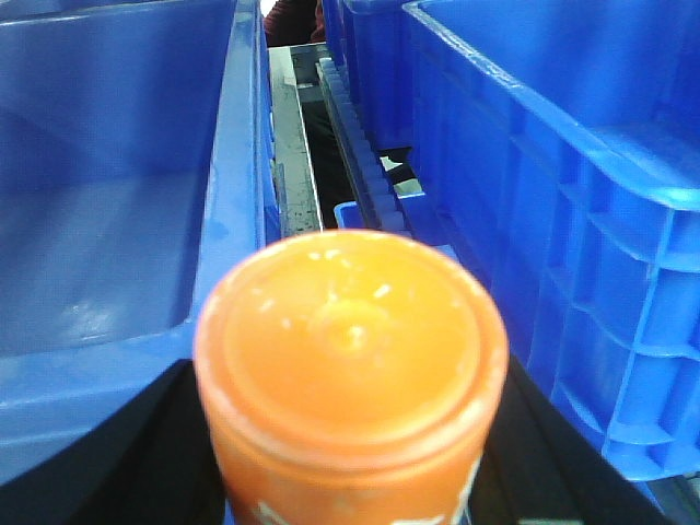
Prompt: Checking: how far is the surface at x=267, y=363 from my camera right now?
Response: Its depth is about 0.077 metres.

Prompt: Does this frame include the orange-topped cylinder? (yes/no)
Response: yes

